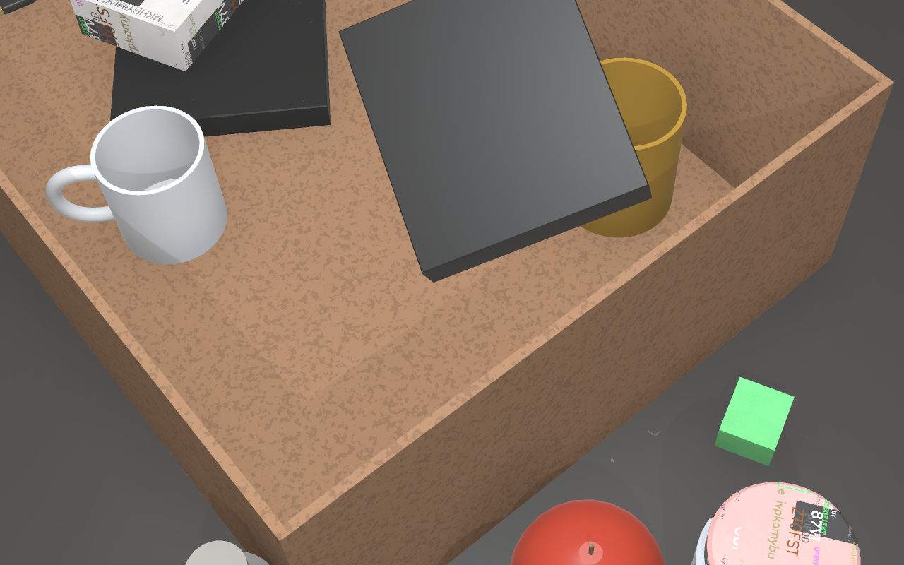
Tell me the distance from the camera to the box at column 491, row 125. Roughly is fine. Spell it out.
Seven hundred fifty-two millimetres.
The block at column 753, row 421 is how far from the camera? Roughly is fine. Spell it out.
Seven hundred forty-seven millimetres.
What depth does the camera see the mug at column 148, row 164 at? Roughly is fine. Spell it out.
Eight hundred sixty-two millimetres.
Give the depth of the point at column 147, row 38 relative to the camera. Roughly is fine. Spell it out.
Eight hundred ninety-eight millimetres.
